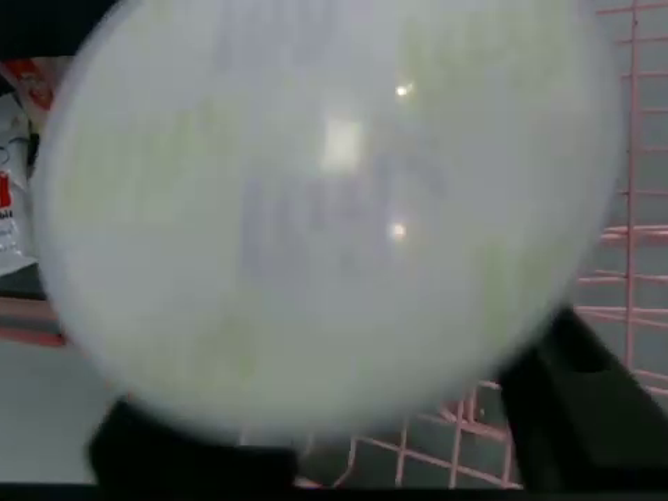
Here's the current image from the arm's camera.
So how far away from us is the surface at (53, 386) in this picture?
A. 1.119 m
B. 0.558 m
A
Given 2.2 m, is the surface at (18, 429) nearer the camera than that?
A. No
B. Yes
B
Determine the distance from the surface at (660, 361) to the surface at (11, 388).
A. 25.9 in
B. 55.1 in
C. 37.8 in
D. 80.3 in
B
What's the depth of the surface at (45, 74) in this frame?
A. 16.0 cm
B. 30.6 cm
B
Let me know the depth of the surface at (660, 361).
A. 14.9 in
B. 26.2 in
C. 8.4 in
B
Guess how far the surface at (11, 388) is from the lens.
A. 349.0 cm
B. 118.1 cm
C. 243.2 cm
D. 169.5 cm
B
